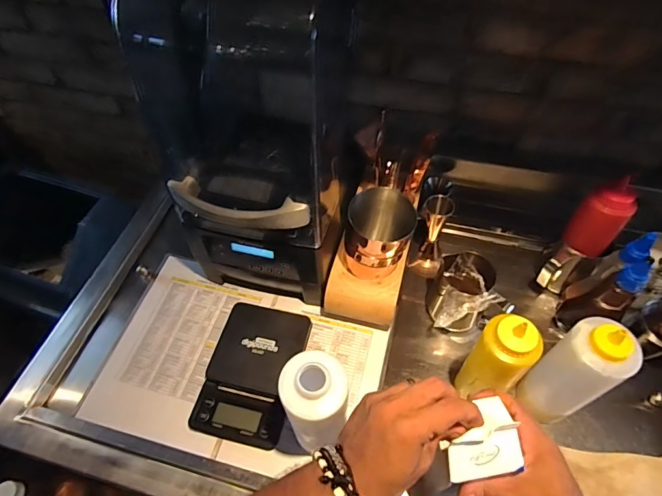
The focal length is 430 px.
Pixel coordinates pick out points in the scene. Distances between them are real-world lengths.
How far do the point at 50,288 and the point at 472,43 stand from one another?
1.329 metres

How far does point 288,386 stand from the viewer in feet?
1.370

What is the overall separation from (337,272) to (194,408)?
0.276 m

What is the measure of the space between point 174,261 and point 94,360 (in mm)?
200

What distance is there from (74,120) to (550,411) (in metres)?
1.152

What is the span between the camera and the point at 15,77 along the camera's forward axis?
948mm

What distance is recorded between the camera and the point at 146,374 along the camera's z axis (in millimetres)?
636

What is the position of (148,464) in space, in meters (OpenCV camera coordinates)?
(-0.243, 0.288, 0.570)

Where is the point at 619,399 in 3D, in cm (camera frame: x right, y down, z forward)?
(42.5, 22.3, 63.0)

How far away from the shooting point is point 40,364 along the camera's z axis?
0.649 metres

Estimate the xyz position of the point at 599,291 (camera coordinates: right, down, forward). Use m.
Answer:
(0.374, 0.060, 0.598)

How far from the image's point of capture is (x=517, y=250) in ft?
2.537

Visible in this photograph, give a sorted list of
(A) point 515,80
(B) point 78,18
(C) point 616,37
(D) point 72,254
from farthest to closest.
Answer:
(D) point 72,254
(B) point 78,18
(A) point 515,80
(C) point 616,37

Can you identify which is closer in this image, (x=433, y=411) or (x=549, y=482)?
(x=433, y=411)

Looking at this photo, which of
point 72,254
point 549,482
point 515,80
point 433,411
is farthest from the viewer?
point 72,254

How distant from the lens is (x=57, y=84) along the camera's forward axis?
921 millimetres

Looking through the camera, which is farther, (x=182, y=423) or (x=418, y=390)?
(x=182, y=423)

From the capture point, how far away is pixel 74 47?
32.92 inches

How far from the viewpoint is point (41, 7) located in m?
0.759

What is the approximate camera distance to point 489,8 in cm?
57.1

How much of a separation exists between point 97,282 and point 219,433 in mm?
349

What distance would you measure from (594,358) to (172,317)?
583 millimetres

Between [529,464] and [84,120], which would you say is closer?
[529,464]
